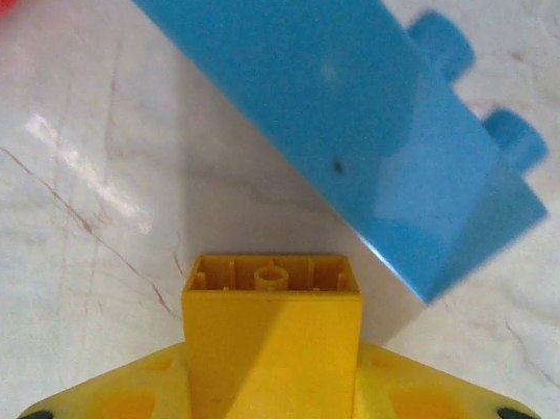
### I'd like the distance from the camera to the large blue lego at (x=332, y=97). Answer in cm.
4.6 cm.

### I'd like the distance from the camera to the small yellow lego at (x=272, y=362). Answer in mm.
75 mm.

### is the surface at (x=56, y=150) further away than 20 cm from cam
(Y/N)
N.

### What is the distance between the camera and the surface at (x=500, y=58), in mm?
74 mm.

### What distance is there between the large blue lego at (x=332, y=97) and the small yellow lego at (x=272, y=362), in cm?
5.1 cm.

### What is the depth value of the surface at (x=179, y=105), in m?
0.076 m.

